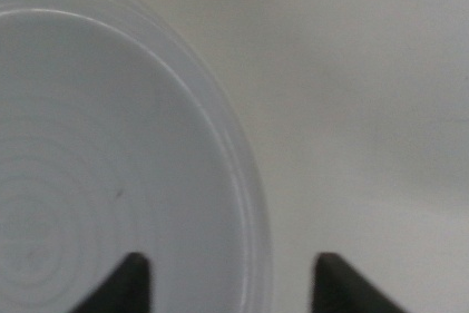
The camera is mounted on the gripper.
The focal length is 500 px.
Q1. Lateral shift needed to align the end effector with the bowl at (26,199)? [m]
A1. 0.073 meters to the left

Q2. Tell me the along-axis distance from the gripper's tips to the bowl at (26,199). [m]
A2. 0.069 meters

